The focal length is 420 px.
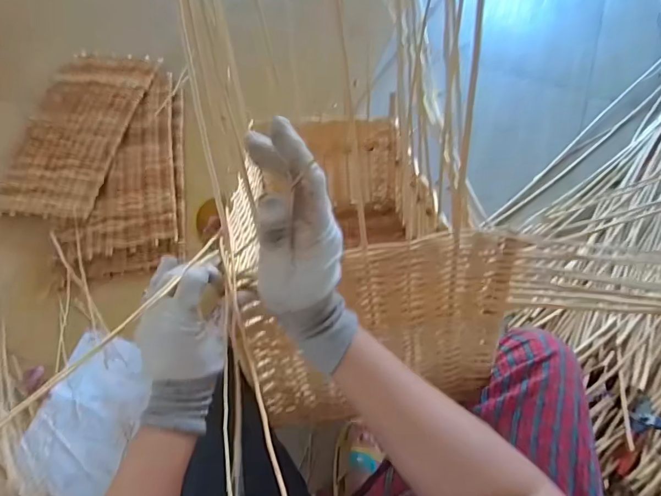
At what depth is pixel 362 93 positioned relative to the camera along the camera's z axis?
0.897 m

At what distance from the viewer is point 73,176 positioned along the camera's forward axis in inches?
41.60

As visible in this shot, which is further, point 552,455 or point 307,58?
point 307,58

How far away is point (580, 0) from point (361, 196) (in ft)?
3.183

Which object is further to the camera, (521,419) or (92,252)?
(92,252)

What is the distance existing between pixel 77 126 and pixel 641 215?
1416 millimetres

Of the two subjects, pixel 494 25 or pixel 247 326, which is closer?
pixel 247 326

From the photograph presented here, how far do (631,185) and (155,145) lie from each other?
3.881ft

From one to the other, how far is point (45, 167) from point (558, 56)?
144.1 cm

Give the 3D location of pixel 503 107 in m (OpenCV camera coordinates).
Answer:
(0.474, -0.384, 1.152)

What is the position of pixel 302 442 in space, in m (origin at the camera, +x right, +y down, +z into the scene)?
(-0.058, 0.398, 0.864)

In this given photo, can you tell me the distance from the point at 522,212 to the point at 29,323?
1.172 metres

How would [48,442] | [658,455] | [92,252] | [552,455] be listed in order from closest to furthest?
1. [552,455]
2. [658,455]
3. [48,442]
4. [92,252]

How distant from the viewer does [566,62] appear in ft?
3.977

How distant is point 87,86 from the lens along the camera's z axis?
1.154 meters

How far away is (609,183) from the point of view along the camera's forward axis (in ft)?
3.333

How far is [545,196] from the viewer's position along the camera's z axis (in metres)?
1.037

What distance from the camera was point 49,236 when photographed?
39.63 inches

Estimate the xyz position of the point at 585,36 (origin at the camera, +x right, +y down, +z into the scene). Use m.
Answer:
(0.752, -0.623, 1.241)

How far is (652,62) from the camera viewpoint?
3.770 feet

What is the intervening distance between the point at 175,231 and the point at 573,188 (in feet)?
3.184

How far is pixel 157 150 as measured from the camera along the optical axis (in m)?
1.098

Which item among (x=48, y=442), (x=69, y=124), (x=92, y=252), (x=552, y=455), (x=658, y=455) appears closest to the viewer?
(x=552, y=455)
